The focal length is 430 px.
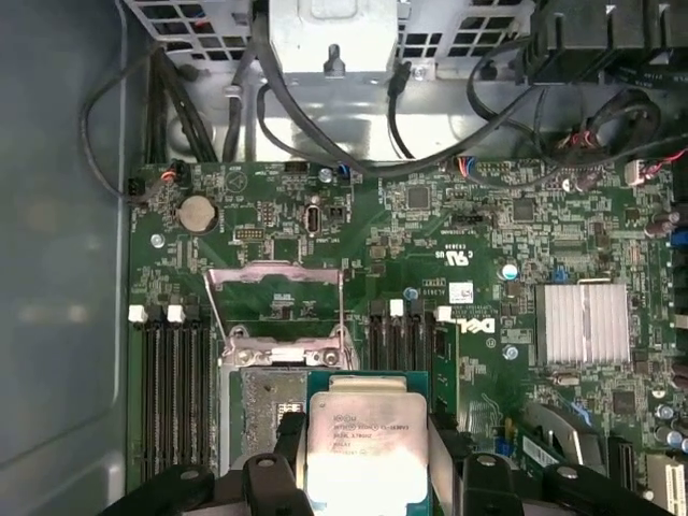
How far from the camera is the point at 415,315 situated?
222 millimetres

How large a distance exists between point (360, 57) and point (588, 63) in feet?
0.321

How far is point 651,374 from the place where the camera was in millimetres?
230

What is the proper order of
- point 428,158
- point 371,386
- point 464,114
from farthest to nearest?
point 464,114
point 428,158
point 371,386

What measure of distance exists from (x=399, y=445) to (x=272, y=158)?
0.174 metres

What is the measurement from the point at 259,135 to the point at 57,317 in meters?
0.144

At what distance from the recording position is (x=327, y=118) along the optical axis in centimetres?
25.5

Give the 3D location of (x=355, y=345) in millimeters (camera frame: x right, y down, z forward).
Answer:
(8, 45, 233)

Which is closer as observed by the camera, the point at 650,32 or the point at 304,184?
the point at 650,32

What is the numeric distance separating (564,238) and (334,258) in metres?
0.128

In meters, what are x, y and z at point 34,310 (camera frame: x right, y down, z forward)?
(-0.123, 0.019, 0.170)

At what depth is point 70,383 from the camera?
0.191 meters

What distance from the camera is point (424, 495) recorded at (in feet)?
0.501

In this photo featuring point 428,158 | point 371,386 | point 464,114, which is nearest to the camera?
point 371,386

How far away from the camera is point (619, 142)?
241mm

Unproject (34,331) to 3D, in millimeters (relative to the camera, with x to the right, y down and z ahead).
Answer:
(-123, 28, 170)

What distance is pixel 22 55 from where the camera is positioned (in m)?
0.162

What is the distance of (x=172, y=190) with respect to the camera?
0.789 ft

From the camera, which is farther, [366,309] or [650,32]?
[366,309]

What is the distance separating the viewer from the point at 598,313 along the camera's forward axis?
223 millimetres

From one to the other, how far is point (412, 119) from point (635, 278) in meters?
0.154

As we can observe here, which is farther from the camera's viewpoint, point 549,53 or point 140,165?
point 140,165

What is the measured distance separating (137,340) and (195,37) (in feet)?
0.548
